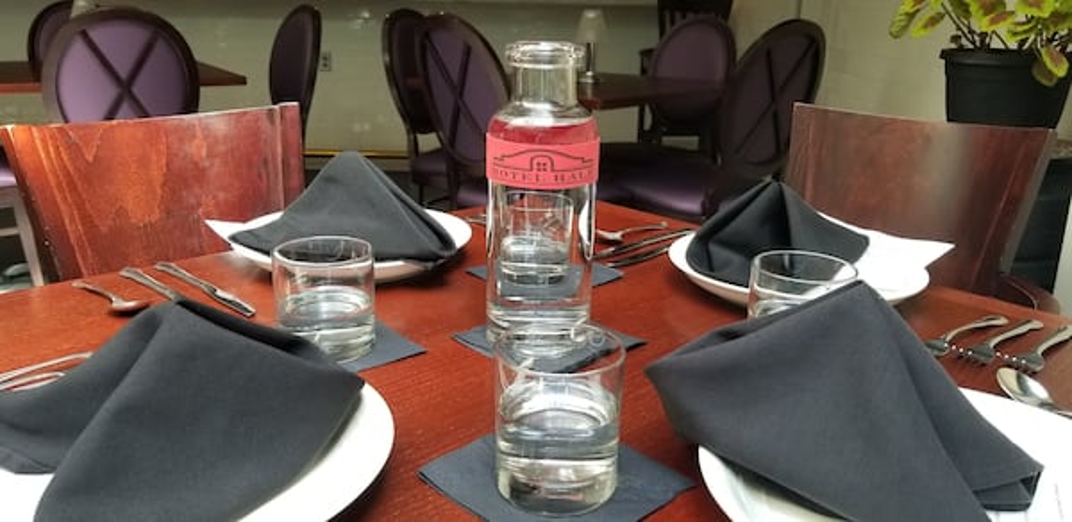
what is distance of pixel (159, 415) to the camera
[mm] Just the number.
767

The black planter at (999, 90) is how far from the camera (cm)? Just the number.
218.8

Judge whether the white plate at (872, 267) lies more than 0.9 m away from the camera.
yes

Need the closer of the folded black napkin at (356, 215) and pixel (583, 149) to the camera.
pixel (583, 149)

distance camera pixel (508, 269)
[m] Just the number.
1.062

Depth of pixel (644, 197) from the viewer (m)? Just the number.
2.385

